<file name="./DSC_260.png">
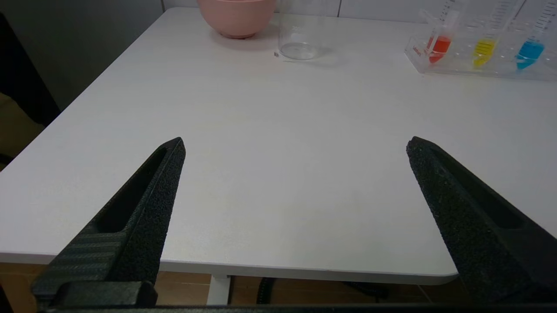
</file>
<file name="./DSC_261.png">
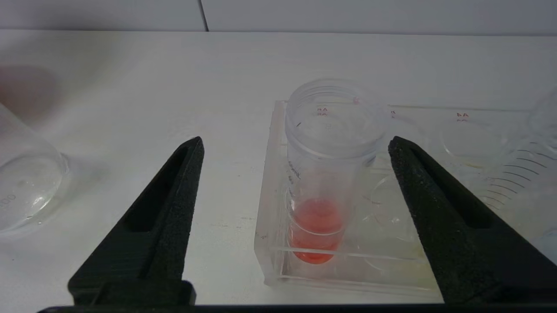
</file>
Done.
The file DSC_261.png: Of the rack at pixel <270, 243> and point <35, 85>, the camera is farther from point <35, 85>.
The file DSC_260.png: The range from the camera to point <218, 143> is 12.4 inches.
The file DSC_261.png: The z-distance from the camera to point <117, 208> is 8.2 inches.
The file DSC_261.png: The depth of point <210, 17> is 12.2 inches.
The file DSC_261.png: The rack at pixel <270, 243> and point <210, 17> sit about 10.0 inches from each other.
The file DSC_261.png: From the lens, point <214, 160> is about 9.0 inches away.
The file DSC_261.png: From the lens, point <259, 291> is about 6.8 inches away.
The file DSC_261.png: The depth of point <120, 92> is 10.9 inches.
